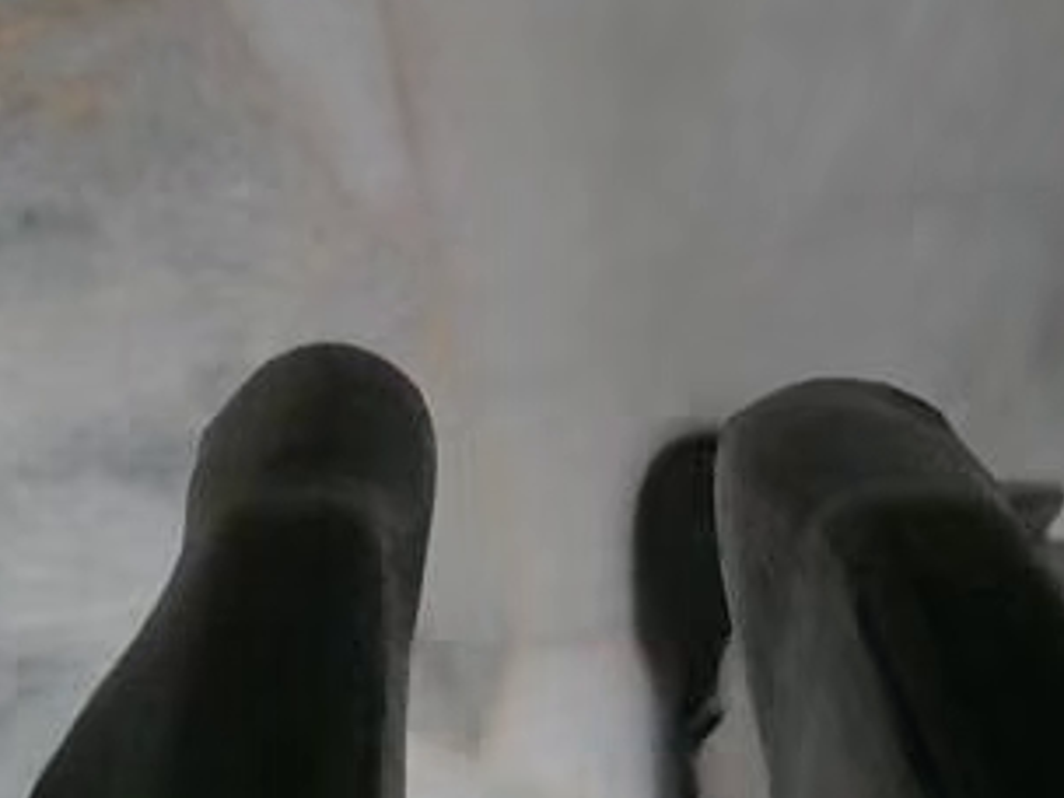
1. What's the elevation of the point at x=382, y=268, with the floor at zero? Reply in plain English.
Its height is 0.0 inches.
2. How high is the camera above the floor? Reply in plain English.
It's 24.0 inches up.
